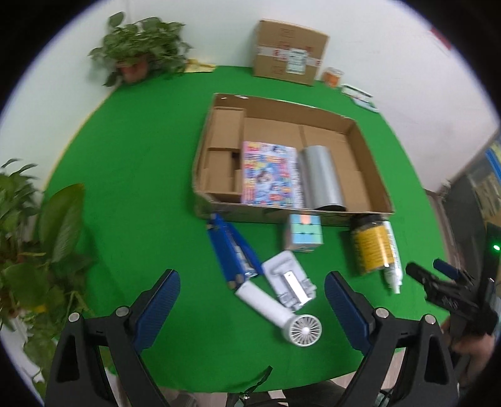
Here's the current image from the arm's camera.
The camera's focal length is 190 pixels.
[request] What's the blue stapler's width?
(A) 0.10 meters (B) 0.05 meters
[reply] B
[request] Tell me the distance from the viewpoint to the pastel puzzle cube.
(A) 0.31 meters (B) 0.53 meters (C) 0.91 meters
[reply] A
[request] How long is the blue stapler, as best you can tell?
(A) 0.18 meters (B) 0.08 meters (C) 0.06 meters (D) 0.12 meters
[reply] D
